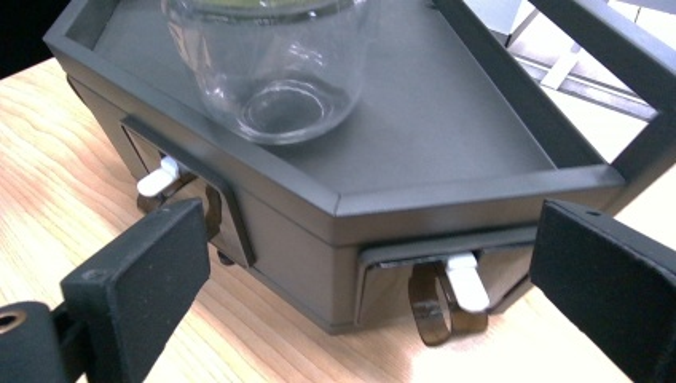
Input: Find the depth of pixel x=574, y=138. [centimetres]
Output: Close to 15.3cm.
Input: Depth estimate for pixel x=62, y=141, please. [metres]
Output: Around 0.349m.
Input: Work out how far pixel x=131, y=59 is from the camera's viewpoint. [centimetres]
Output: Around 21.6cm.
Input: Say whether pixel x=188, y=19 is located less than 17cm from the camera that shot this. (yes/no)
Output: yes
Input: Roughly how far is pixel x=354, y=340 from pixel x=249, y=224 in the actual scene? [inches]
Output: 4.4in
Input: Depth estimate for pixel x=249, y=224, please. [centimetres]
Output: It's roughly 17.7cm from the lens.
